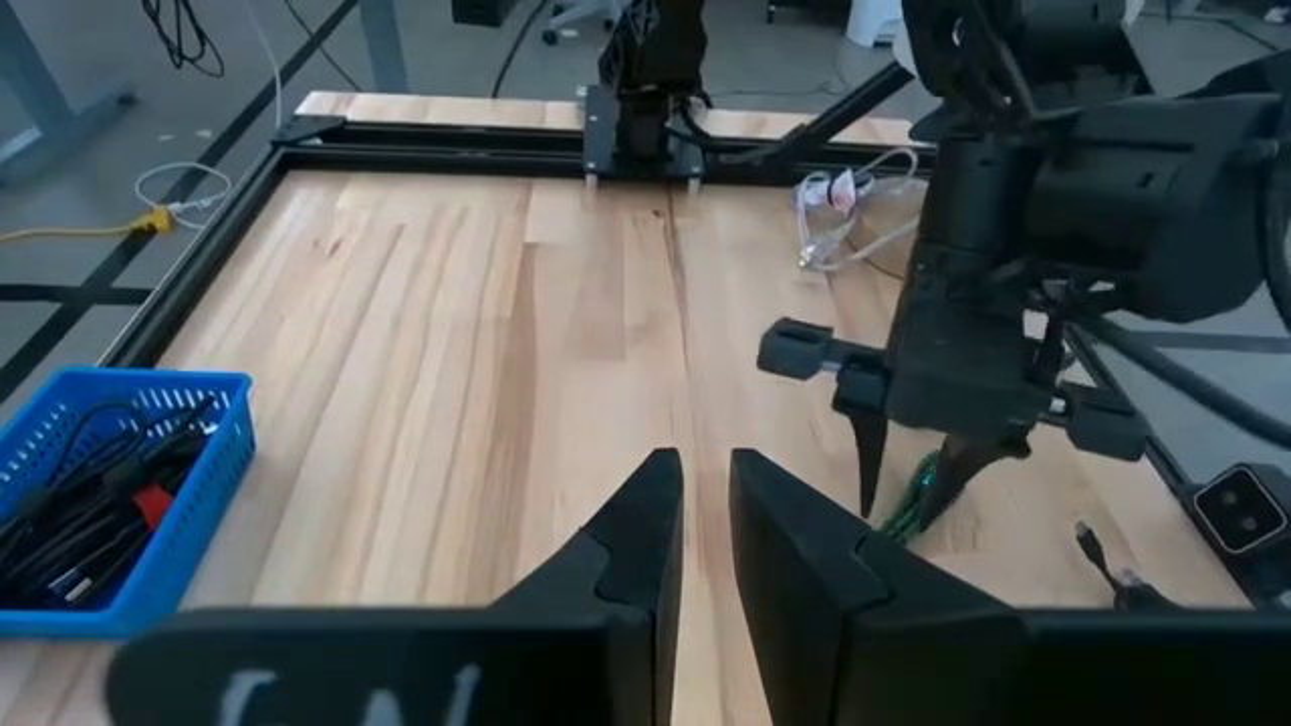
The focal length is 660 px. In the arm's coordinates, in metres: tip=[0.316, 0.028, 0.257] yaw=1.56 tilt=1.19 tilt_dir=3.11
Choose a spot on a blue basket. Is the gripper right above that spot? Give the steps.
Blue basket: pixel (164, 392)
Going straight down, the gripper lands: below the picture
Gap right in the picture ≈ -0.296 m
Gap up in the picture ≈ 0.216 m
Picture right, in the arm's axes = (cos(yaw), sin(yaw)) = (cos(1.56), sin(1.56)) = (0.011, 1.000)
Picture up, in the arm's axes = (-sin(yaw), cos(yaw)) = (-1.000, 0.011)
Move = gap right × picture right + gap up × picture up = -0.296 × (0.011, 1.000) + 0.216 × (-1.000, 0.011) = (-0.219, -0.294) m
Target = tip + move = (0.316, 0.028) + (-0.219, -0.294) = (0.097, -0.266) m
Distance to move = √((-0.219)² + (-0.294)²) = 0.367 m
Lined up (within 0.02 m)? 0.367 ≥ 0.02, so no
